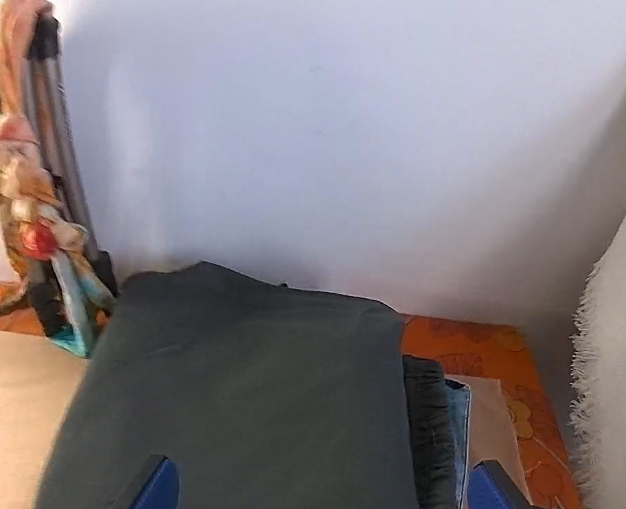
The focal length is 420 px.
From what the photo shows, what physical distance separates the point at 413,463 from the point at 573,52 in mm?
360

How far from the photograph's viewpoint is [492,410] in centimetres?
34.0

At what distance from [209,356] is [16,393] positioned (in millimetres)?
204

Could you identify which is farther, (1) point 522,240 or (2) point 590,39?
(1) point 522,240

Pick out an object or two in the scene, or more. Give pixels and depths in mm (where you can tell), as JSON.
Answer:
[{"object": "folded light-blue garment", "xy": [456, 417]}, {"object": "dark grey-green pants", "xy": [247, 452], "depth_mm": 206}, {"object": "black ribbed waistband", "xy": [429, 452]}]

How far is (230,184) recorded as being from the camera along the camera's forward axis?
38.6cm

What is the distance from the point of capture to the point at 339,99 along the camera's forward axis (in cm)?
34.3

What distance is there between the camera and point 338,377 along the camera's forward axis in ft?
0.778

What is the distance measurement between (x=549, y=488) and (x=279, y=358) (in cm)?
25.5

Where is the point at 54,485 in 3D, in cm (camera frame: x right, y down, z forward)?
(-16.0, 13.1, 19.3)

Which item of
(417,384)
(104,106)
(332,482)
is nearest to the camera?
(332,482)

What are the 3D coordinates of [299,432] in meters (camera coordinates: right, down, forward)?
(-0.007, 0.094, 0.212)

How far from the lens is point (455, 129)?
0.350m

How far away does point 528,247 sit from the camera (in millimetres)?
393

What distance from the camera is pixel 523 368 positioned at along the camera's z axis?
15.48 inches

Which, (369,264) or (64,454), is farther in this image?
(369,264)

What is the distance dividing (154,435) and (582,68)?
1.461 ft

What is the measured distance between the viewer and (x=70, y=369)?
0.329m
